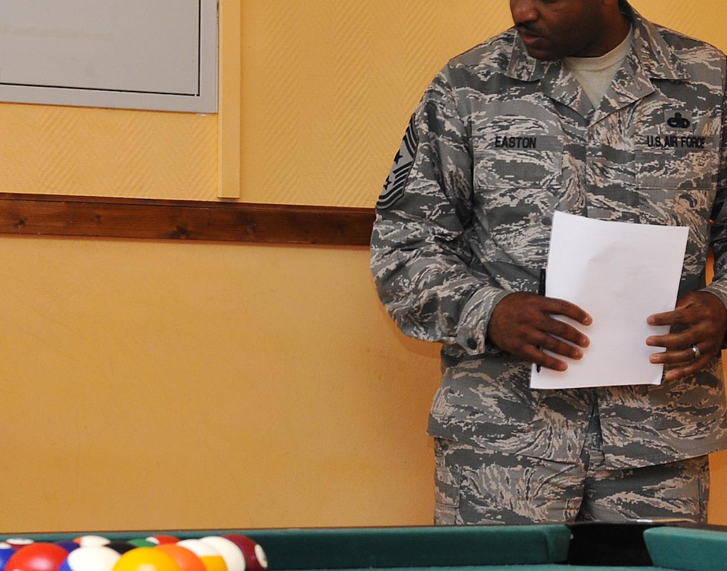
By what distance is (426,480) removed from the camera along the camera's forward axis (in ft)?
10.1

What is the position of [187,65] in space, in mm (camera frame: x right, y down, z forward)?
(-383, -480, 2993)

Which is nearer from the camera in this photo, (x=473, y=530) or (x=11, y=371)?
(x=473, y=530)

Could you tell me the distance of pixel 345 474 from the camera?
10.00ft

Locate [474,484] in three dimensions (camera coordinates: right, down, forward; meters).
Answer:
(0.20, 0.36, 2.47)

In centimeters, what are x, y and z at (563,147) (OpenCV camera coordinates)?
(37, -25, 248)

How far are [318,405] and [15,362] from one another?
655 mm

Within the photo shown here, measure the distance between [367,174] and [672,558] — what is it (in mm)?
1641

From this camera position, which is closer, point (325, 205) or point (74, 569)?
point (74, 569)

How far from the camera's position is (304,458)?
3.03 m

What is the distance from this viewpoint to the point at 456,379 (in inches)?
99.2

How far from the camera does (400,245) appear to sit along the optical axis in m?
2.52

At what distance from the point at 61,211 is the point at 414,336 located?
2.89 feet

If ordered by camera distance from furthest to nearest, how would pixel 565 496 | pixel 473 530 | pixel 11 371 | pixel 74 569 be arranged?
1. pixel 11 371
2. pixel 565 496
3. pixel 473 530
4. pixel 74 569

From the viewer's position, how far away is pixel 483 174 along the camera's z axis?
2.51 m

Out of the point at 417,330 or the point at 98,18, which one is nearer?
the point at 417,330

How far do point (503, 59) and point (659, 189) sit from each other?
0.39 meters

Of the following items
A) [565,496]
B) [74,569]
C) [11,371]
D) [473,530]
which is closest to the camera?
[74,569]

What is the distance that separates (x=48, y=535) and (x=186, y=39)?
1703 millimetres

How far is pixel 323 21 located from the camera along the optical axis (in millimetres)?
3064

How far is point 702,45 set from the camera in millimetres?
2625

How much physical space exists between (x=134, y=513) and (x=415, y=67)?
117 cm

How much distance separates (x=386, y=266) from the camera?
8.27 ft
